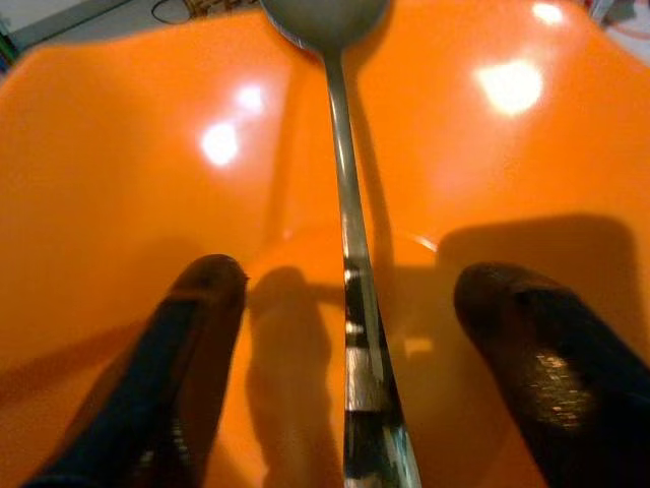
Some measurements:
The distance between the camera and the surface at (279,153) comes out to 0.15 m.
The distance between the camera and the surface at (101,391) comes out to 0.06 m.
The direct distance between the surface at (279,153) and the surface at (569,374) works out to 0.11 m.
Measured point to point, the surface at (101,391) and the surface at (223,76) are 0.12 m apart.
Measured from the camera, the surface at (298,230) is 0.15 m away.
